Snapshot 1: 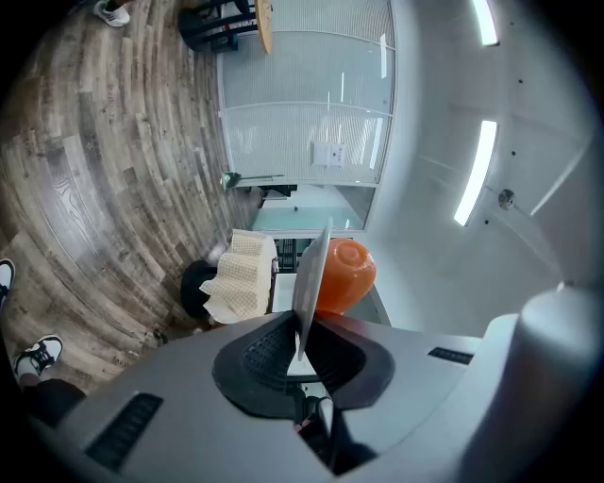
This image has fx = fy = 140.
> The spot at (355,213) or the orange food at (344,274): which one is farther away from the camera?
The spot at (355,213)
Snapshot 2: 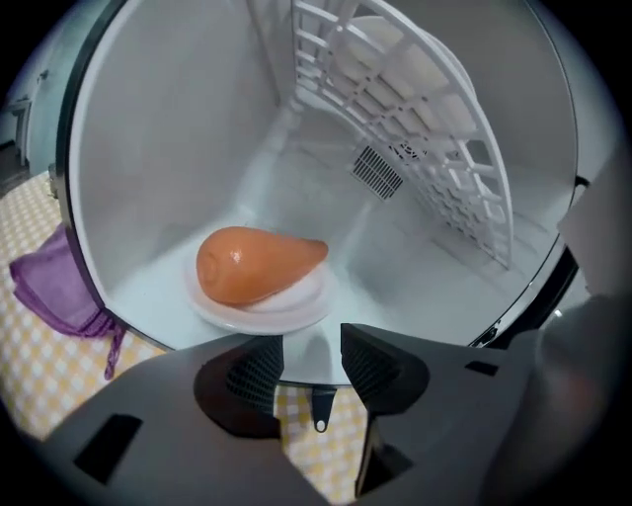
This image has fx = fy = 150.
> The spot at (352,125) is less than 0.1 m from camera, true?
No
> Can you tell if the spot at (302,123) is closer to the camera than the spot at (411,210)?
Yes
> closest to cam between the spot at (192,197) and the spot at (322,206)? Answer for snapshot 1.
The spot at (192,197)
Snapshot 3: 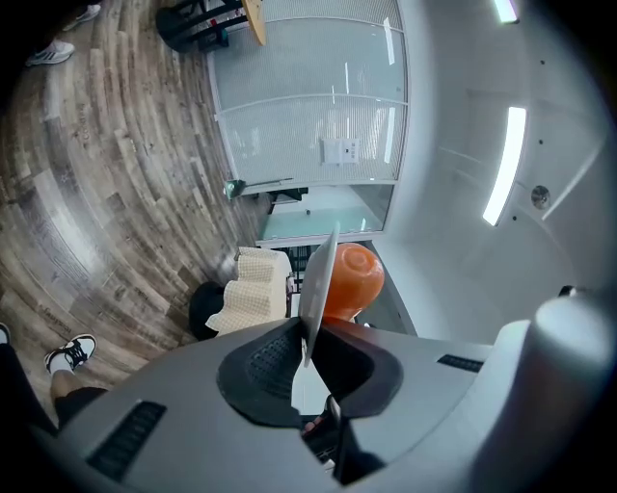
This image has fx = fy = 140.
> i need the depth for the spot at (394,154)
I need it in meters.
1.51 m
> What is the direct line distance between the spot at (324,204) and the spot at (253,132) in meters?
2.09 m
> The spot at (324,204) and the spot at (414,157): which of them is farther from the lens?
The spot at (324,204)
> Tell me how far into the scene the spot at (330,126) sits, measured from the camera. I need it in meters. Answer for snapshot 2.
0.14 m
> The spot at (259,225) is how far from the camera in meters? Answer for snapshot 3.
2.60 m
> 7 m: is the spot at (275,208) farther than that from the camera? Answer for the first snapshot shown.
No
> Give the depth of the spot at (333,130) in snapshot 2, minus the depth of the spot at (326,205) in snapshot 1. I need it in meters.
-3.07 m
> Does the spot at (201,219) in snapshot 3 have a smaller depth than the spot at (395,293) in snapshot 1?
Yes
